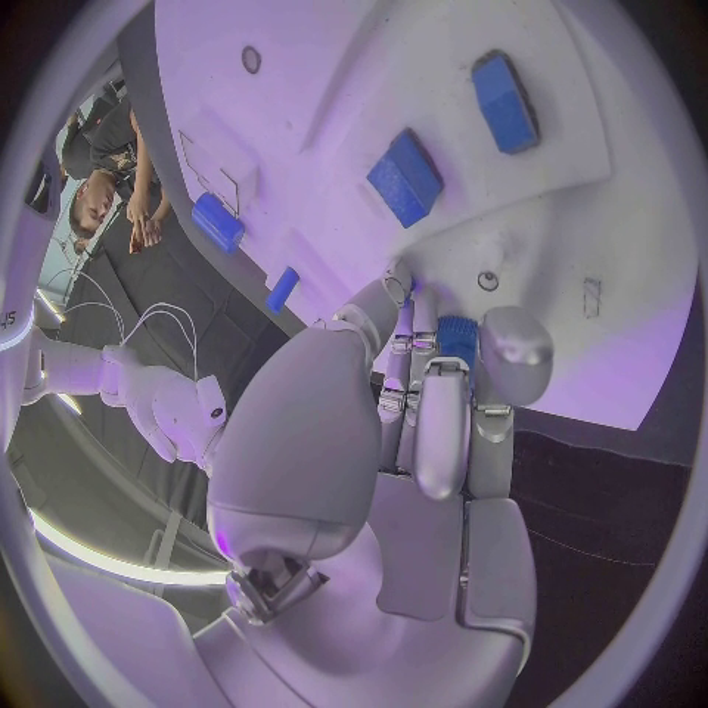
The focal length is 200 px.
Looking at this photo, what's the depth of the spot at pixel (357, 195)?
3.5 in.

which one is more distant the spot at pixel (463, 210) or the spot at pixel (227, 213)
The spot at pixel (227, 213).

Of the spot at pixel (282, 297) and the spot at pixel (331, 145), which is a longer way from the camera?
The spot at pixel (282, 297).

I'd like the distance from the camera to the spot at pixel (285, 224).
6.0 in.

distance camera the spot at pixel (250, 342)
44.5 in.

